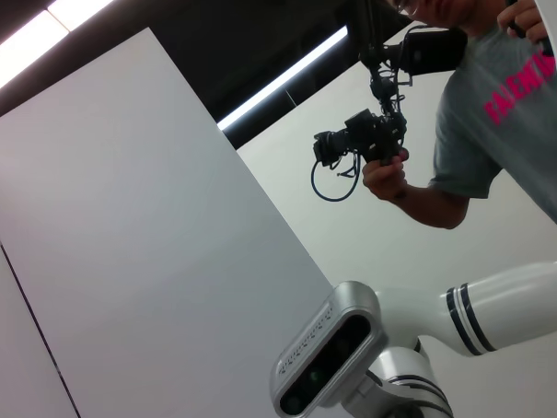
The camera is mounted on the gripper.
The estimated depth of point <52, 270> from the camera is 0.91 metres.
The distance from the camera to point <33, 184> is 0.97 metres.
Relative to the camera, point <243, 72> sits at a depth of 4.20 metres.
